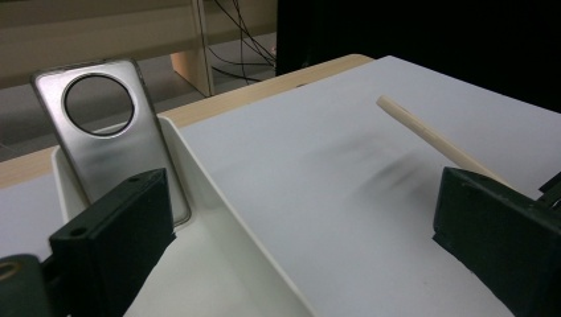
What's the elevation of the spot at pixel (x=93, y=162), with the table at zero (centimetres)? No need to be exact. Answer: Approx. 8 cm
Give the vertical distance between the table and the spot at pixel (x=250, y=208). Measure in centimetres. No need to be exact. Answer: Approx. 0 cm
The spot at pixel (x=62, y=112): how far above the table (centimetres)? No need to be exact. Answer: Approx. 12 cm
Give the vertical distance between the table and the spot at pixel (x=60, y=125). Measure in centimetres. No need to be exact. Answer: Approx. 11 cm
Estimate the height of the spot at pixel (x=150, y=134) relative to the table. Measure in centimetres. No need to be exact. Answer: Approx. 9 cm
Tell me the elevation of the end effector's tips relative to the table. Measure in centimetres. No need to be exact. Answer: Approx. 16 cm
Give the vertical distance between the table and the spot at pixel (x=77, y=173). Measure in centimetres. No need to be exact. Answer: Approx. 8 cm
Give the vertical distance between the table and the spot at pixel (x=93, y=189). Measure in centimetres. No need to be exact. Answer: Approx. 6 cm
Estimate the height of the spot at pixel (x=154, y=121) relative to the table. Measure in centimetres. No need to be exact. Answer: Approx. 9 cm
